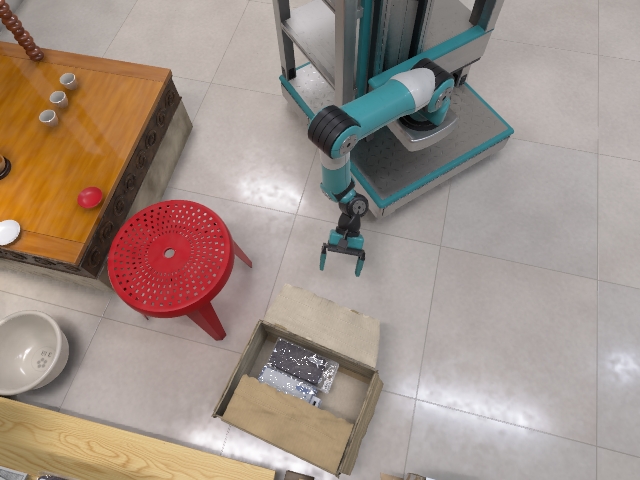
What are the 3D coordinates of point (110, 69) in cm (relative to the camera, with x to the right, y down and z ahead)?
(-68.9, -56.1, 149.8)

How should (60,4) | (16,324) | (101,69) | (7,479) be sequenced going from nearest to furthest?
(7,479), (16,324), (101,69), (60,4)

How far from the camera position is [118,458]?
3.785 feet

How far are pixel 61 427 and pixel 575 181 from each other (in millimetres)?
1774

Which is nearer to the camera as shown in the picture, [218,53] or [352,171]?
[352,171]

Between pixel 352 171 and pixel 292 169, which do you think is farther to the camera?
pixel 292 169

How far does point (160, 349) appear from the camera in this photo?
4.580ft

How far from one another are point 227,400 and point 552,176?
1.32 metres

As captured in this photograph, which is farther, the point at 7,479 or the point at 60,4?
the point at 60,4

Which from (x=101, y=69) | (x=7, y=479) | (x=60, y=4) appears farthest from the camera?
(x=60, y=4)

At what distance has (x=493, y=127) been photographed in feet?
5.06

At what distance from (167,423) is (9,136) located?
0.99 m

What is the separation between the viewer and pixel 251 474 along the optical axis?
113.1cm

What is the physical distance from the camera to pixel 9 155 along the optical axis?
1.36m

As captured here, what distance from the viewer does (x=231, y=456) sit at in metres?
1.27

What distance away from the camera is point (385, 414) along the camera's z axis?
1301mm

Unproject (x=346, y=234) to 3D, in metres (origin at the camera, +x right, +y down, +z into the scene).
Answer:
(0.072, -0.015, 1.239)

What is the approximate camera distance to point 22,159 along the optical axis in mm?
1355

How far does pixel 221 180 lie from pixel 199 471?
3.101 feet

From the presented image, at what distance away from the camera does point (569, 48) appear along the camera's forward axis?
187.5 cm

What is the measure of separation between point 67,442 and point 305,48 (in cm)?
127.2

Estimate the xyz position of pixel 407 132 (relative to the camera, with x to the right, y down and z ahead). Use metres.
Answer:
(0.241, -0.297, 1.256)

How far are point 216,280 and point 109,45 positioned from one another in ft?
4.52
